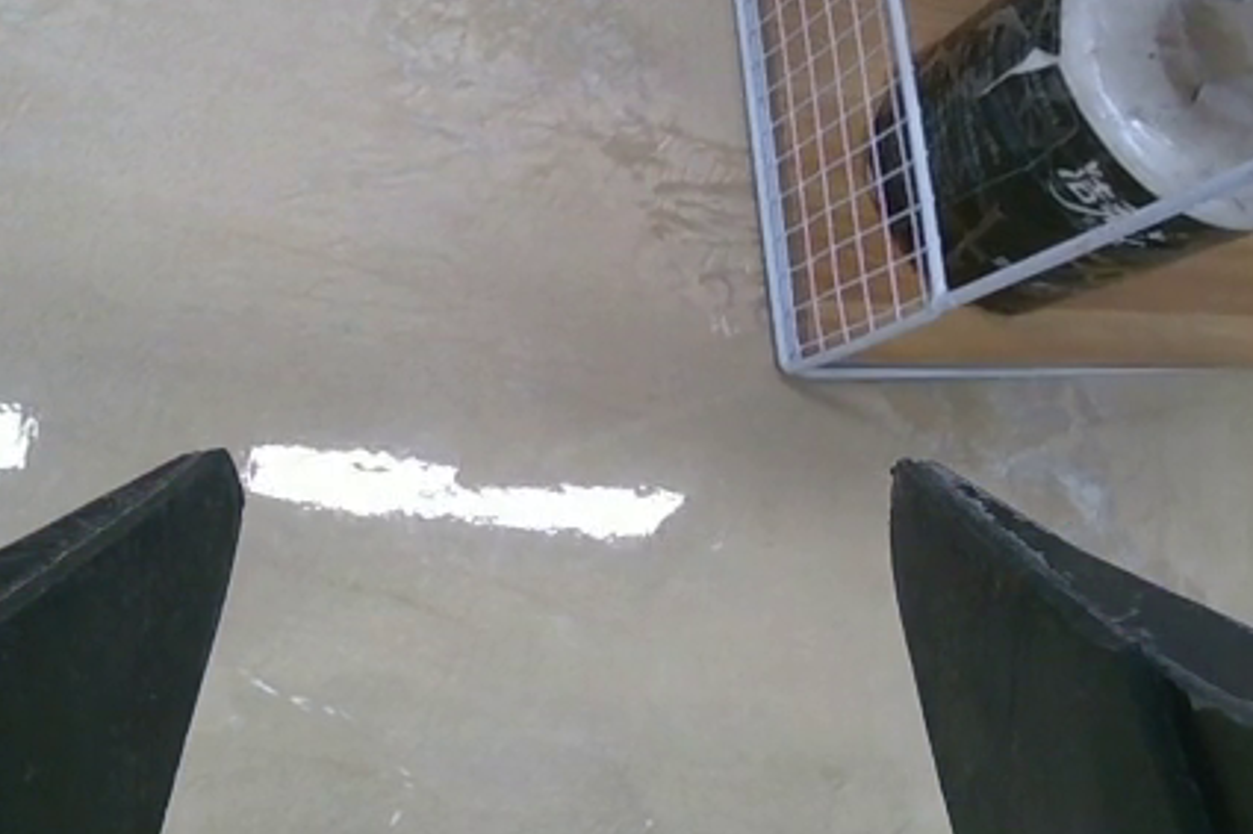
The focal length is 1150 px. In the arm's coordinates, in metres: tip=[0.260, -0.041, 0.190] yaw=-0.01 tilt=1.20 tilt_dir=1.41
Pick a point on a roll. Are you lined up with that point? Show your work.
Roll: at (1157, 57)
Going straight down, the gripper lands at: (331, 587)
Error right in the image ≈ 0.191 m
Error up in the image ≈ 0.138 m
Image right, in the arm's axes = (cos(yaw), sin(yaw)) = (cos(-0.01), sin(-0.01)) = (1.000, -0.010)
Image up, in the arm's axes = (-sin(yaw), cos(yaw)) = (0.010, 1.000)
Move = error right * image right + error up * image up = 0.191 * (1.000, -0.010) + 0.138 * (0.010, 1.000) = (0.192, 0.136) m
New position = tip + move = (0.260, -0.041) + (0.192, 0.136) = (0.452, 0.095) m
Distance to move = sqrt(0.192^2 + 0.136^2) = 0.235 m
Lined up (within 0.02 m)? 0.235 >= 0.02, so no
